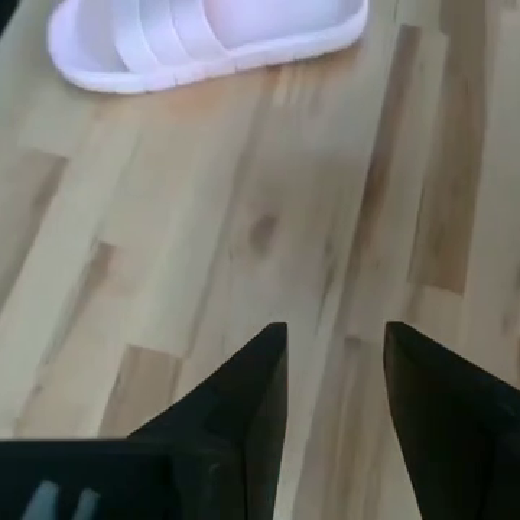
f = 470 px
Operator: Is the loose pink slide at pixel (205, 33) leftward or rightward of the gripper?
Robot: The loose pink slide at pixel (205, 33) is positioned to the gripper's left.
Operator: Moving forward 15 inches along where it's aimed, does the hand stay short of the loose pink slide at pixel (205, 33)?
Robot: No.
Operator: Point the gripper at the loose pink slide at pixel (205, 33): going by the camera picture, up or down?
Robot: From the wrist cam's viewpoint, getting the tool on the loose pink slide at pixel (205, 33) means going up.
